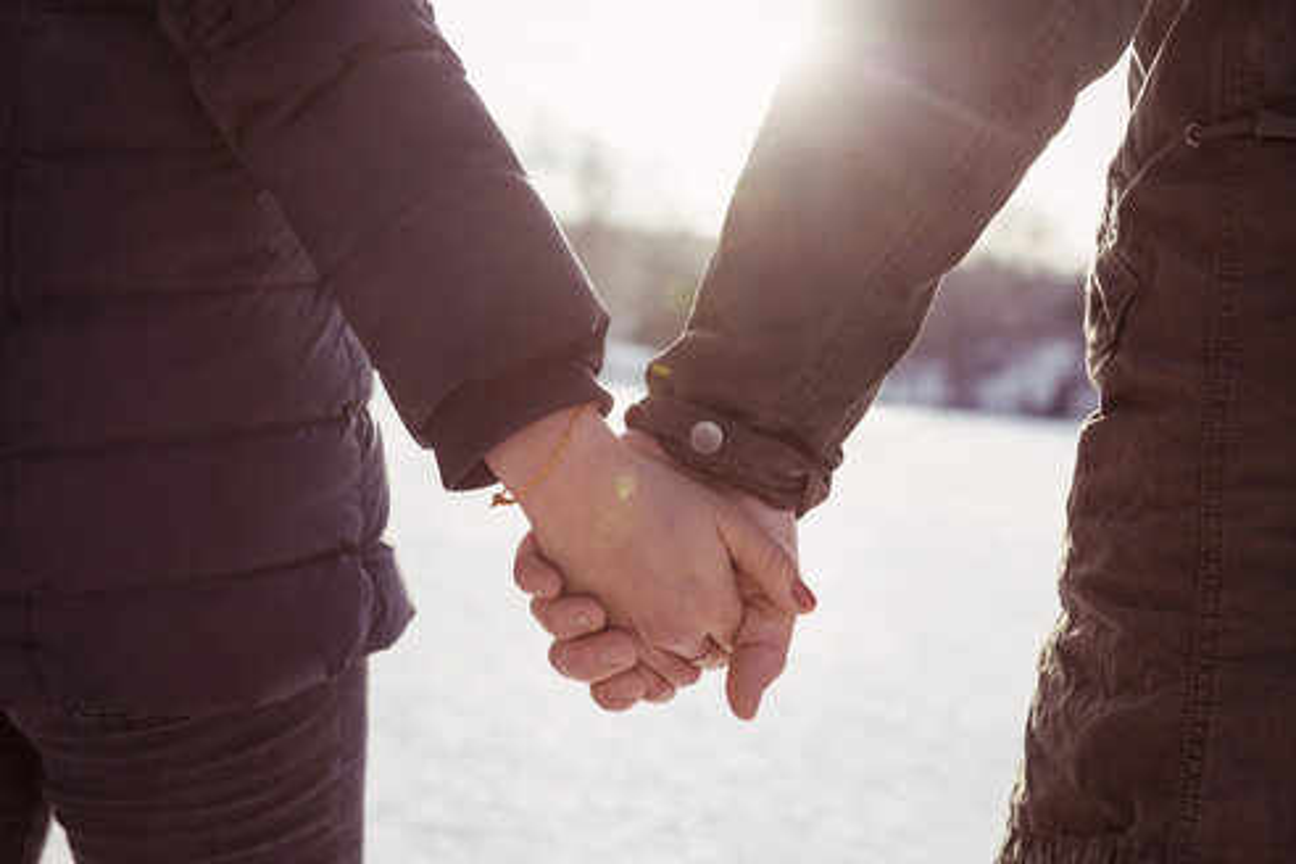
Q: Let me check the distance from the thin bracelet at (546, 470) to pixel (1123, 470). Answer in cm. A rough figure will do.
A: 27 centimeters
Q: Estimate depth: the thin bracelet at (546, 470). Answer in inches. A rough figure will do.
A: 38 inches
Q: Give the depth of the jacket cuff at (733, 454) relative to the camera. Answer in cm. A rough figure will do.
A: 102 centimeters
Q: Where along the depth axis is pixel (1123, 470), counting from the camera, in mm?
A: 906 millimeters
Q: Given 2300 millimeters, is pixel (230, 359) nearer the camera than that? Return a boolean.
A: true
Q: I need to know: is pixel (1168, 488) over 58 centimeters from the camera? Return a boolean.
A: true
